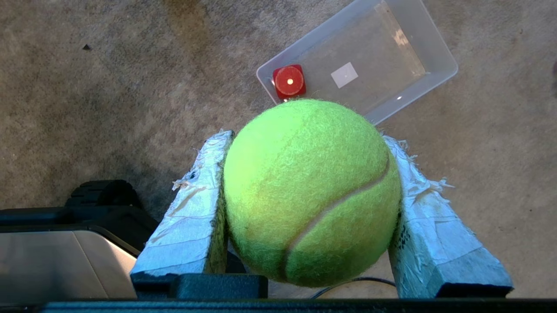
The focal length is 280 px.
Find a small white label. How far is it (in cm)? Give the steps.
Position in the image: (345, 74)
Edges: (334, 81), (354, 69)
Apparent span = √((354 − 334)² + (81 − 69)²) = 23 px
Actual span ≈ 4.1 cm
Depth = focal length × actual span / apparent span = 280 × 4.1 / 23 = 49.9 cm
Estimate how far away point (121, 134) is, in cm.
54.0
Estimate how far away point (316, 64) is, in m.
0.50
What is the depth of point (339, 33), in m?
0.49
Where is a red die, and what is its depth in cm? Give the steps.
Position in the image: (289, 79)
Edges: (274, 85), (303, 77)
Apparent span = √((303 − 274)² + (85 − 77)²) = 30 px
Actual span ≈ 4.9 cm
Depth = focal length × actual span / apparent span = 280 × 4.9 / 30 = 45.7 cm
